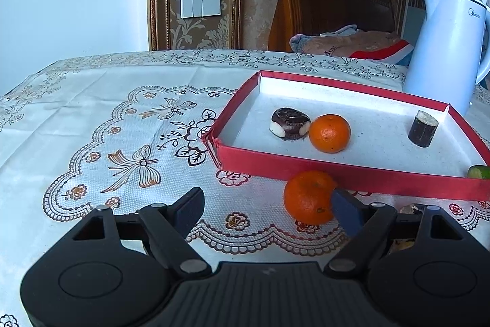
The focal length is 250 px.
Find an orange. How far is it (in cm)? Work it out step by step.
Location: (307, 193)
Opposite edges: (305, 224), (313, 170)
Size in the image = √((313 − 305)² + (224 − 170)²) = 55 px
Actual size ≈ 4.1 cm
Depth = focal length × actual size ÷ size in the image = 250 × 4.1 ÷ 55 = 18.6 cm
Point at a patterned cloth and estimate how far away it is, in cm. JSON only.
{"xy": [110, 130], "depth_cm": 26.8}
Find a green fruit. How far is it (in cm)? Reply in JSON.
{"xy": [476, 171], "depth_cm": 20.2}
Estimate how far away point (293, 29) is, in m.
1.14
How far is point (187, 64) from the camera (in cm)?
49.0
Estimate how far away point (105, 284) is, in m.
0.04
